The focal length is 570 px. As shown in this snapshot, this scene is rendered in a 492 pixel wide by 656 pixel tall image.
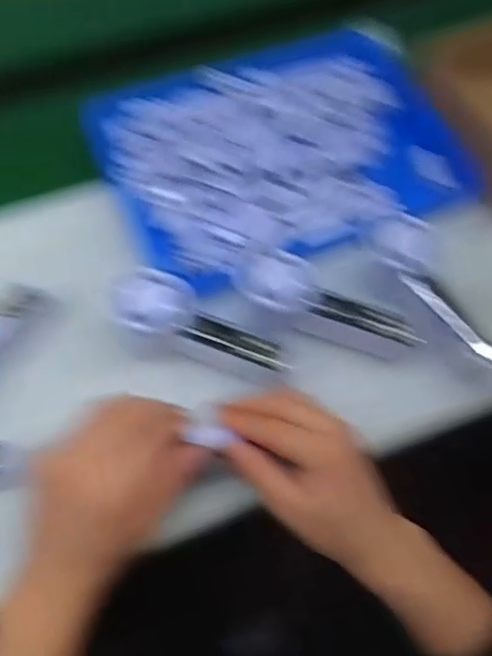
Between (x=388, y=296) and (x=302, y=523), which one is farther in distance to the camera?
(x=388, y=296)

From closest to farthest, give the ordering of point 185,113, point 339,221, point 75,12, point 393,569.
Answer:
1. point 393,569
2. point 339,221
3. point 185,113
4. point 75,12

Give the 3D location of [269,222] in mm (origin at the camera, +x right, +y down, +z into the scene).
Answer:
(22, -100, 540)

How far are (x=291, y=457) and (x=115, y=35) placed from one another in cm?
64.9

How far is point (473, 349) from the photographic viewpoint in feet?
1.46

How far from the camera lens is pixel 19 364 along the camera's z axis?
46.7cm

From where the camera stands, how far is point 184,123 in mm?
583

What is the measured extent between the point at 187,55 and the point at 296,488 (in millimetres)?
616

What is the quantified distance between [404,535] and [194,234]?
312 millimetres

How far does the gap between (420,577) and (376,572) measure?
0.093ft

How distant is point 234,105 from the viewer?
593 mm

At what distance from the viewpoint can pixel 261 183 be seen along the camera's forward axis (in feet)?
1.80

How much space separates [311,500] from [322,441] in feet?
0.13

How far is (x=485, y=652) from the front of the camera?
1.214ft

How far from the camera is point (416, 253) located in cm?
47.8

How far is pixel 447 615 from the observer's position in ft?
1.22

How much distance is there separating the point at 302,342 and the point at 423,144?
0.25m

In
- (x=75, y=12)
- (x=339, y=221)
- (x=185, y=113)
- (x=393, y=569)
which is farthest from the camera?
(x=75, y=12)

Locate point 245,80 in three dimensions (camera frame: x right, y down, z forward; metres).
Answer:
(-0.001, -0.263, 0.605)

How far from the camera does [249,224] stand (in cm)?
54.1

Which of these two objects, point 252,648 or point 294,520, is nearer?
point 294,520

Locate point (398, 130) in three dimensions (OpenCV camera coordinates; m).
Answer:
(0.158, -0.205, 0.592)
